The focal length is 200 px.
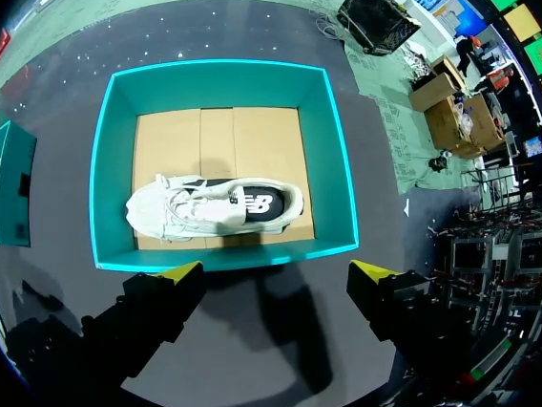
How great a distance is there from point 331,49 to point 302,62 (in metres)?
0.45

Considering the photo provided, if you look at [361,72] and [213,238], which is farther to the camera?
[361,72]

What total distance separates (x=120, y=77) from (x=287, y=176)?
36.6 centimetres

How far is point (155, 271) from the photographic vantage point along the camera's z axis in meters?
0.21

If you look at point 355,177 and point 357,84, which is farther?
point 357,84

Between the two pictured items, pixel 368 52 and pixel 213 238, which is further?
pixel 368 52

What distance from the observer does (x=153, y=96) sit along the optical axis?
0.955ft

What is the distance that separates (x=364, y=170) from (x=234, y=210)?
342mm

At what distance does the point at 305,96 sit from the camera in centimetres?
36.5

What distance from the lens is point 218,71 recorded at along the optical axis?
0.27m

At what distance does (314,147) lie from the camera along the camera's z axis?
36.3 centimetres

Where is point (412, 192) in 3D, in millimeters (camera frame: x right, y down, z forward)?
(1245, -80, 1466)

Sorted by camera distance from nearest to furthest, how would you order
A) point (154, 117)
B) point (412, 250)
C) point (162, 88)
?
point (162, 88)
point (154, 117)
point (412, 250)

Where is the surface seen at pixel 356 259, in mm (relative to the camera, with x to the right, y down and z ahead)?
(193, 130, 421)

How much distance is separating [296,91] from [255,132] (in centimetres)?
11.7

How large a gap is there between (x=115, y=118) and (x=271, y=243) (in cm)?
36.0

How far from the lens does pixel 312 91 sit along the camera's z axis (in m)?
0.34

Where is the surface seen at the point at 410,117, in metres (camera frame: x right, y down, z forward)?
(1.448, -0.866, 1.592)

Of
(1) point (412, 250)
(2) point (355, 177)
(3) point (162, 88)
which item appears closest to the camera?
(3) point (162, 88)

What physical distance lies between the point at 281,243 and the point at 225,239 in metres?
0.10

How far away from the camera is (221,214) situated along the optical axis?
27.7 cm

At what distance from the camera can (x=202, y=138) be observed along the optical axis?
1.188 feet

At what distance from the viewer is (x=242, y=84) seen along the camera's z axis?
12.28 inches
